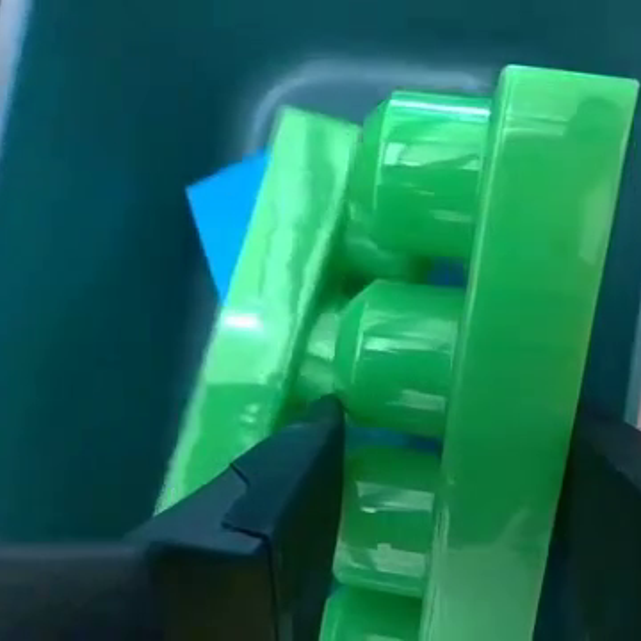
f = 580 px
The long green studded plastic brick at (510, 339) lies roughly 3cm from the fingertips.
